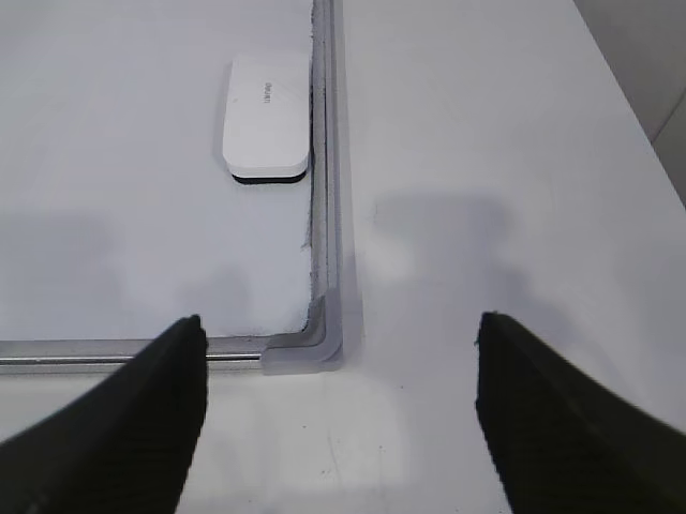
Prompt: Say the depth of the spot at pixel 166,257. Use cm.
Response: I'd estimate 34.7 centimetres.

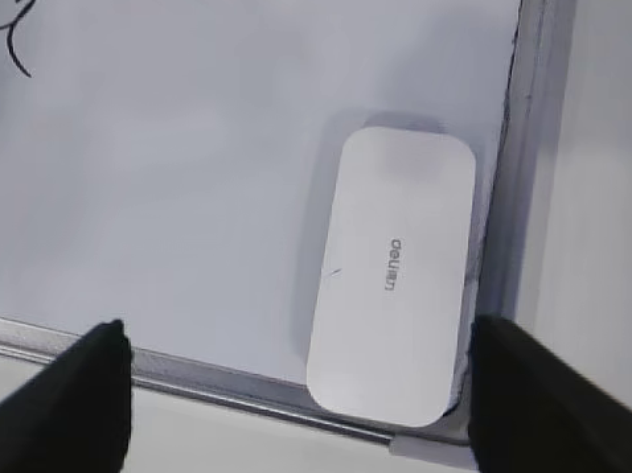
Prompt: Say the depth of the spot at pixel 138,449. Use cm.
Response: I'd estimate 30.9 centimetres.

